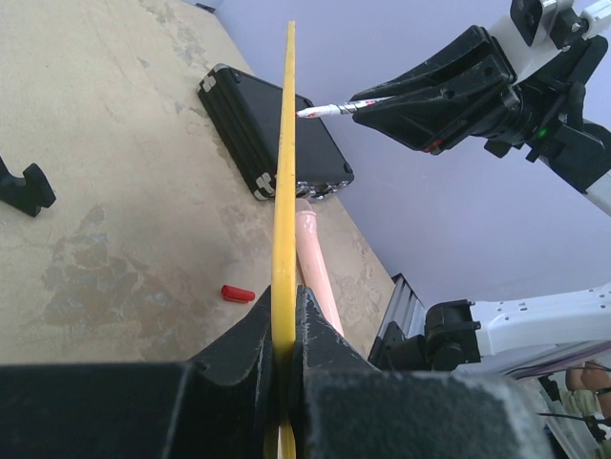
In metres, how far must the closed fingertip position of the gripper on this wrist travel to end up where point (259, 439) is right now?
0.09

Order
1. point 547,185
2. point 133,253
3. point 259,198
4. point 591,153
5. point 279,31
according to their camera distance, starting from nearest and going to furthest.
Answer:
point 133,253 < point 591,153 < point 259,198 < point 547,185 < point 279,31

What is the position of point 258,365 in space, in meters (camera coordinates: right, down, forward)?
(-0.011, 0.027, 0.075)

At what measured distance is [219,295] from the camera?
0.39 m

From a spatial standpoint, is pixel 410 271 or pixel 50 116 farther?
pixel 410 271

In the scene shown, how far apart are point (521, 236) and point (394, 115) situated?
1.770 feet

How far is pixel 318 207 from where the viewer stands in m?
0.70

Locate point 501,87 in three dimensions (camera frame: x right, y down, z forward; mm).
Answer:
(155, -118, 301)

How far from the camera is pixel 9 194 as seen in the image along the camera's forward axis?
10.27 inches

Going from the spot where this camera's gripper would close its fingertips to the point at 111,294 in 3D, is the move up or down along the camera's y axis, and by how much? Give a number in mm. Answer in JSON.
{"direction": "down", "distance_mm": 25}

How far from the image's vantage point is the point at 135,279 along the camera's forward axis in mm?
321

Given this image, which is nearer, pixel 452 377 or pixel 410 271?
pixel 452 377

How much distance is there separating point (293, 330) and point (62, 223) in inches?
11.13

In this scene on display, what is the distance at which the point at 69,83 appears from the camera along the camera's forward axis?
0.37 meters

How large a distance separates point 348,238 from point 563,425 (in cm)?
98.6

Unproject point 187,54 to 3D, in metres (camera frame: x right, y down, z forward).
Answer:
(-0.203, -0.290, 0.603)

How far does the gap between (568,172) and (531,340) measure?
0.23 metres

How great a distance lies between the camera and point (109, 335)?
0.917ft

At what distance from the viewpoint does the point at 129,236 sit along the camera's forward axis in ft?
1.11

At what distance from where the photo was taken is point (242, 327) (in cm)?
9.7

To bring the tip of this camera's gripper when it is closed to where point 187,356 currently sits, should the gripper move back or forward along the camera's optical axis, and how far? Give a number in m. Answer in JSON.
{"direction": "forward", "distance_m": 0.175}

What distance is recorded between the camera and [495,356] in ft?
2.62

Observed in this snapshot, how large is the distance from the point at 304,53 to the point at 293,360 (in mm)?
823

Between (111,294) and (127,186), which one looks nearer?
(111,294)

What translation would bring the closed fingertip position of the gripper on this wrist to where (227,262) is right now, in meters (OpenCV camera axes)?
(-0.088, 0.010, 0.277)

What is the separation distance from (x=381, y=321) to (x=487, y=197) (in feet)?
1.07

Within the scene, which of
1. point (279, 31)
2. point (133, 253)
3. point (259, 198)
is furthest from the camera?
point (279, 31)
